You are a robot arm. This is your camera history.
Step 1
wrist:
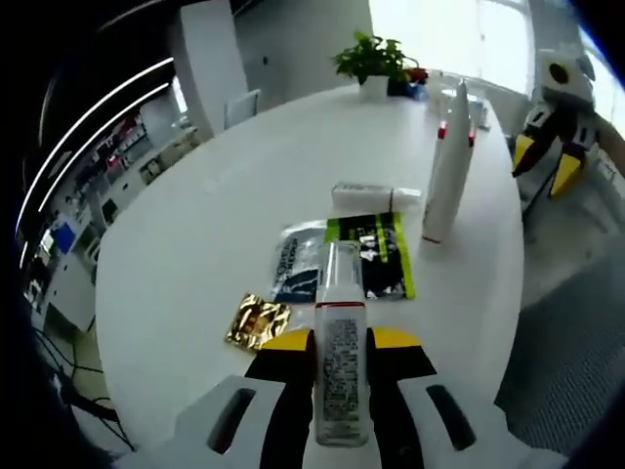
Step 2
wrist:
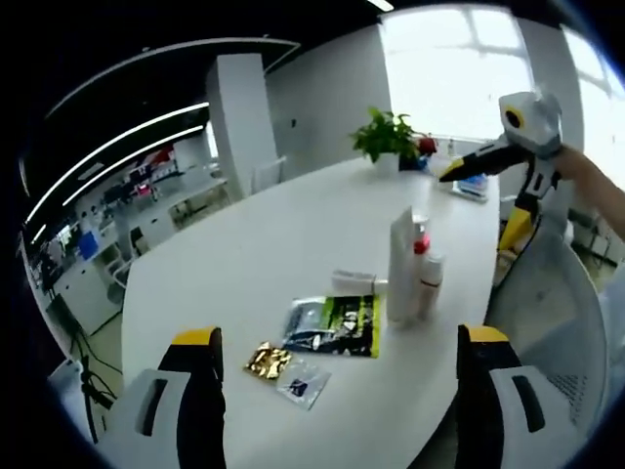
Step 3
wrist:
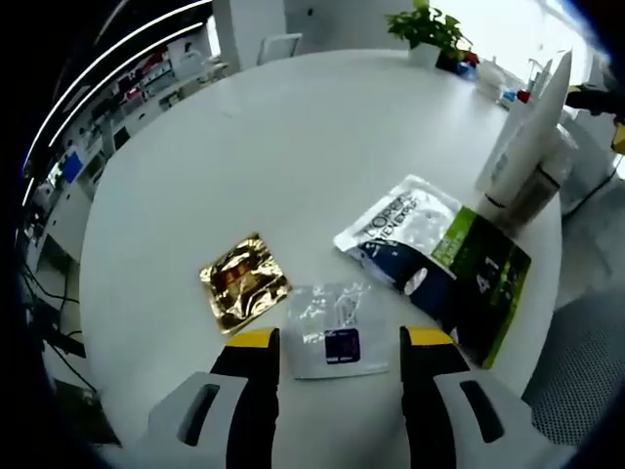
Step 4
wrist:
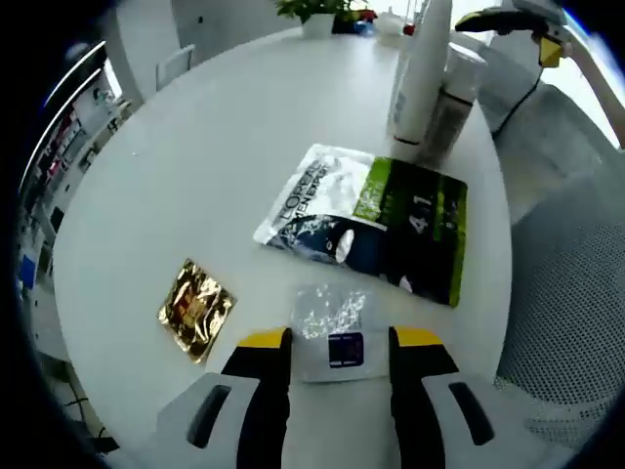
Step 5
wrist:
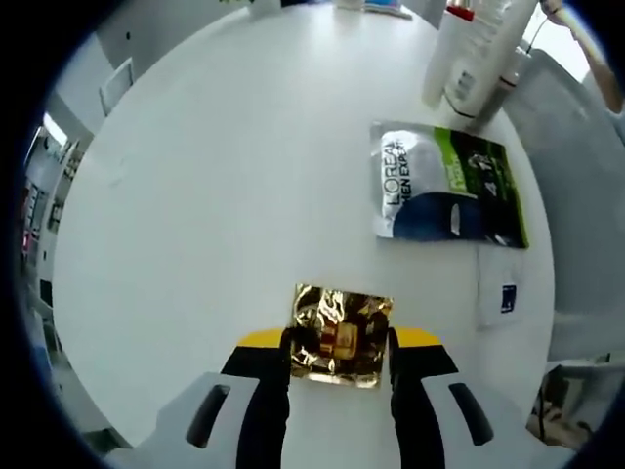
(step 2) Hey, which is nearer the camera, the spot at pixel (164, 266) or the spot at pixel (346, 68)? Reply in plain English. The spot at pixel (164, 266), I think.
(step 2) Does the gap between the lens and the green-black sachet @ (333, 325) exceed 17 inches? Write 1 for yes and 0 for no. 0
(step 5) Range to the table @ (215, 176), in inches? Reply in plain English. That's 6.2 inches.
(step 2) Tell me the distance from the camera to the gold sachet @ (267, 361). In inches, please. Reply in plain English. Looks like 10.5 inches.
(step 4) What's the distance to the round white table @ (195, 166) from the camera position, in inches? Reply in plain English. About 7.7 inches.
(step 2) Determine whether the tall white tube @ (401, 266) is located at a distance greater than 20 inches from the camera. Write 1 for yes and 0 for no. 0
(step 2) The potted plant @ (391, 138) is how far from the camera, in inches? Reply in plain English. The depth is 34.7 inches.
